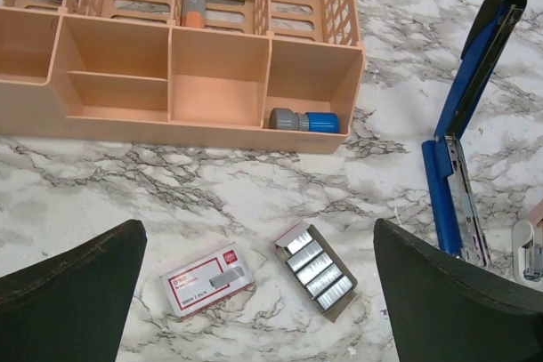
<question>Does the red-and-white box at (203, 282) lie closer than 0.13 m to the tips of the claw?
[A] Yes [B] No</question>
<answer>B</answer>
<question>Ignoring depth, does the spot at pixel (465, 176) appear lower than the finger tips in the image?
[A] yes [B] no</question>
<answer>B</answer>
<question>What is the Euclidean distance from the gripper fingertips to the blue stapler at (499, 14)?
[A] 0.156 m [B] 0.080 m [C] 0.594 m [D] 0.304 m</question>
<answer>D</answer>
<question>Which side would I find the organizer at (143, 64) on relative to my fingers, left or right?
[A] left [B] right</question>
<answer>A</answer>
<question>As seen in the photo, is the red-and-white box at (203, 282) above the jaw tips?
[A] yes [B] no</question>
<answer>B</answer>
